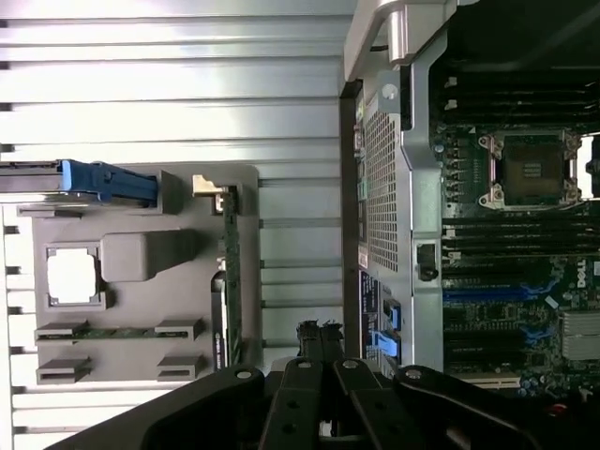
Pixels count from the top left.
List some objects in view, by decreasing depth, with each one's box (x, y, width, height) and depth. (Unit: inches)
green computer motherboard: [430, 77, 170, 320]; 13.6 in
open computer chassis: [353, 0, 247, 397]; 13.5 in

